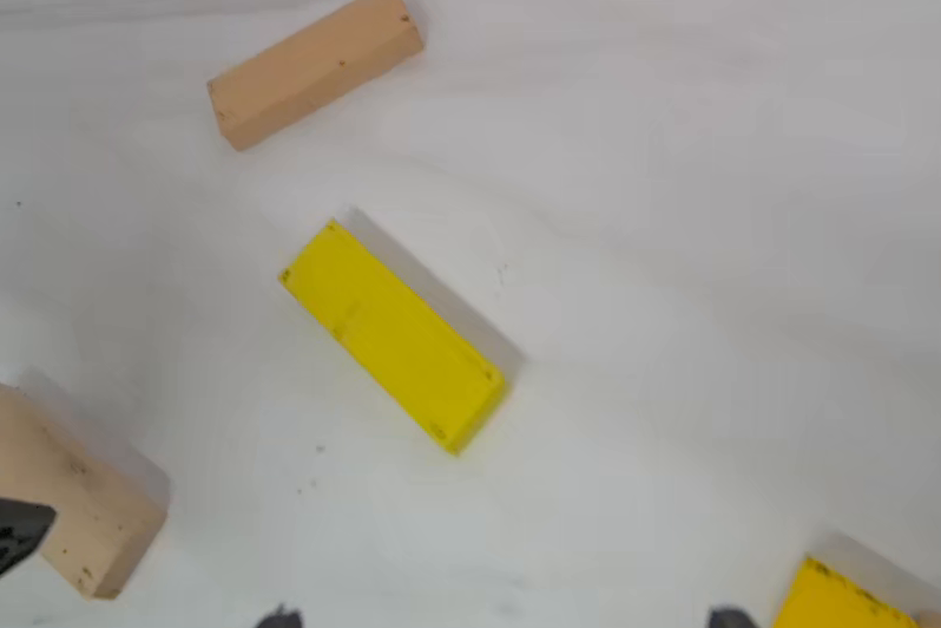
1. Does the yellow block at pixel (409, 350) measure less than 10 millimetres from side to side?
no
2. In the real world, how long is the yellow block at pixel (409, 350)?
88 millimetres
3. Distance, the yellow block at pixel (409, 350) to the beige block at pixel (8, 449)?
147 millimetres
